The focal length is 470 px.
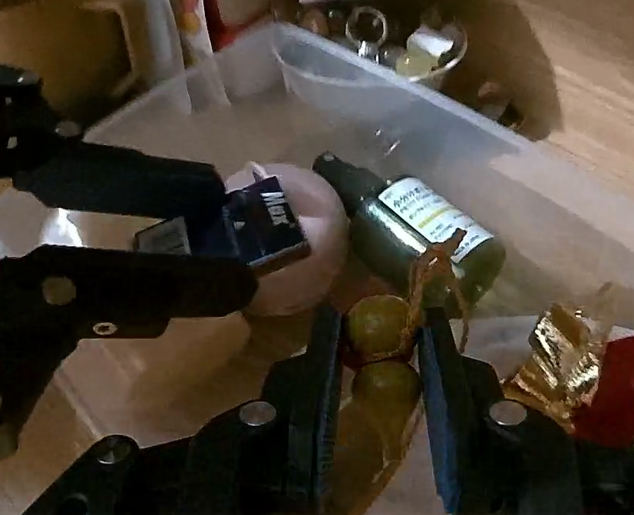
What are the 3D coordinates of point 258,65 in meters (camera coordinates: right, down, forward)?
(-0.029, -0.089, 0.209)

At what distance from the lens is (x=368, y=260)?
0.192 metres

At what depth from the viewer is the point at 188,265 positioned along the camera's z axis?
104 mm

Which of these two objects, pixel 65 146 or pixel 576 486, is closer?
pixel 576 486

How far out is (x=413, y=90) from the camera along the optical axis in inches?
6.68

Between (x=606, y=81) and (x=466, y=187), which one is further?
(x=606, y=81)

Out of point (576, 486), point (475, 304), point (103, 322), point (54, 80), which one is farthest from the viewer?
point (54, 80)

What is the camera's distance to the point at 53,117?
0.114m

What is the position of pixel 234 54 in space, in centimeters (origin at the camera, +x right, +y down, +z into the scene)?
(-3.8, -8.8, 19.5)

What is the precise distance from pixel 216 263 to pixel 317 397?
40 mm

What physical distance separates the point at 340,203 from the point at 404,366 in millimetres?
92

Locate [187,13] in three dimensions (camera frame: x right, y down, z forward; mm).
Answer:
(-74, -129, 226)

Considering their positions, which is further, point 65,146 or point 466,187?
point 466,187

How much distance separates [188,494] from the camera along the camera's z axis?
0.064 meters

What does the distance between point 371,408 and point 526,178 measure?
102 millimetres

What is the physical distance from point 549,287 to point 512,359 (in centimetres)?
6.4

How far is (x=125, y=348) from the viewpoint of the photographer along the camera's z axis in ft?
0.457

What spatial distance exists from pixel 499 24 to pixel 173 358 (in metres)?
0.241

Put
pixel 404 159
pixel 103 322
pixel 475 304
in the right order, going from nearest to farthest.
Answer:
pixel 103 322 < pixel 475 304 < pixel 404 159

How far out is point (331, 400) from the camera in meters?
0.089

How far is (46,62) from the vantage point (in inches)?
8.64

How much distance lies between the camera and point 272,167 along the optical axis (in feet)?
0.607

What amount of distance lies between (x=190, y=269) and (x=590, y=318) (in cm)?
10.1
